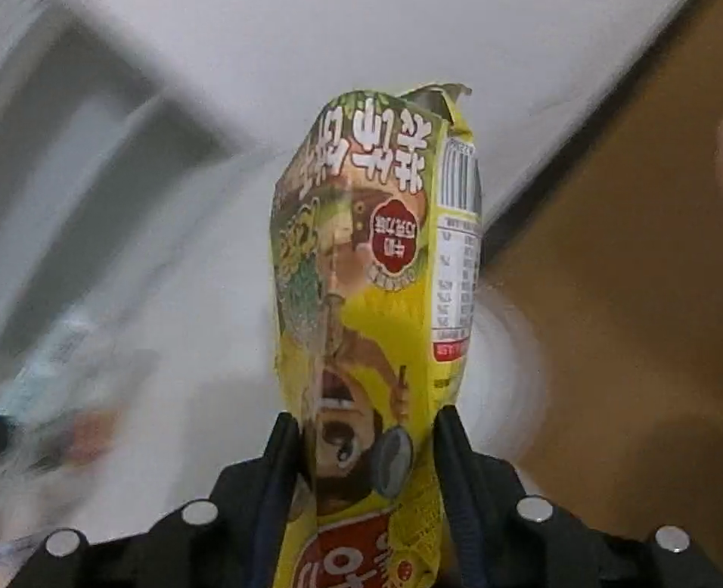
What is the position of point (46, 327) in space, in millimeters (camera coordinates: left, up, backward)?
(495, -47, -607)

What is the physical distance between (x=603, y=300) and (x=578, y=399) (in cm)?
20.4

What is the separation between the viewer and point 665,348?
0.688 m

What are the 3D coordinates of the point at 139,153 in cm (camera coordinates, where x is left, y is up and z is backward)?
(30.8, 19.8, -57.3)

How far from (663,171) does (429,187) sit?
1032mm

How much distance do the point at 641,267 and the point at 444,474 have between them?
887 millimetres

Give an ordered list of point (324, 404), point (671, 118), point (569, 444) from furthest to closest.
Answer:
1. point (671, 118)
2. point (569, 444)
3. point (324, 404)

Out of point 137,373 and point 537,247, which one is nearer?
point 137,373

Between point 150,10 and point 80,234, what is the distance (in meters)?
0.329

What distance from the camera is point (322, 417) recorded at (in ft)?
0.286

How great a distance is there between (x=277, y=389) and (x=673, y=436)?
2.228 feet

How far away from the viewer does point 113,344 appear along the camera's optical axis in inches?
18.03

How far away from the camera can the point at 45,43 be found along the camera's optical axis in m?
0.432

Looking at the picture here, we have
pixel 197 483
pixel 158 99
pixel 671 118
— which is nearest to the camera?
pixel 197 483

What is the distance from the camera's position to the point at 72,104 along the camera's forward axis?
0.494 metres

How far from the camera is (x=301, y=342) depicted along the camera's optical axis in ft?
0.337

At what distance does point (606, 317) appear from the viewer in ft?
2.606

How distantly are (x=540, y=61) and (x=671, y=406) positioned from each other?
734 millimetres

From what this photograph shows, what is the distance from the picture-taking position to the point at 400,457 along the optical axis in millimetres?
95

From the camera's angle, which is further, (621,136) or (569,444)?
(621,136)

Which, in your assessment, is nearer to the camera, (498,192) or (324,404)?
(324,404)

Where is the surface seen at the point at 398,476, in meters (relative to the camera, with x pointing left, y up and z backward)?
(-0.008, -0.040, -0.096)

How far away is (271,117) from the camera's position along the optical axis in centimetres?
51.0
